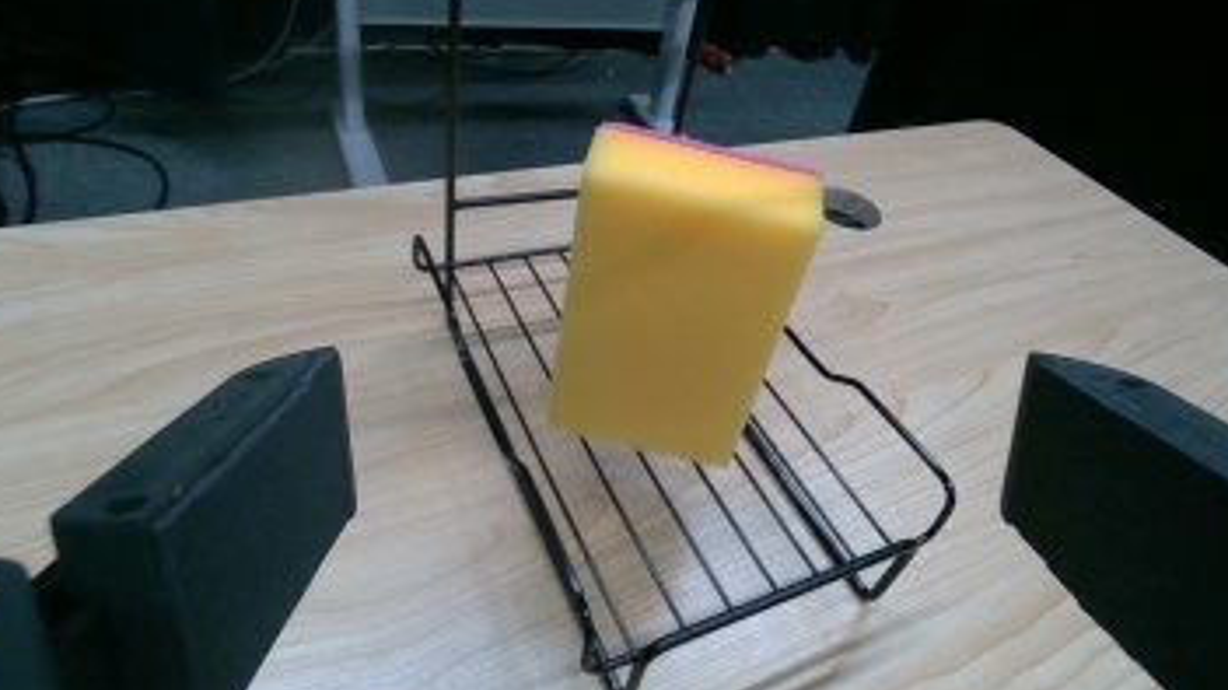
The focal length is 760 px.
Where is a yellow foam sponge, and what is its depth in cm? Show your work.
Pixel: (701, 215)
Edge pixels: (573, 273), (781, 322)
Size in pixels = sqrt((781 - 573)**2 + (322 - 273)**2) = 214 px
Actual size ~ 6.4 cm
Distance = focal length * actual size / size in pixels = 760 * 6.4 / 214 = 22.7 cm
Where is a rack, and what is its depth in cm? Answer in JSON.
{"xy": [683, 544], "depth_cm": 29.4}
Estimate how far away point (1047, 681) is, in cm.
27.6
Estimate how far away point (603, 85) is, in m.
2.014
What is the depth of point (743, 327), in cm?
23.2
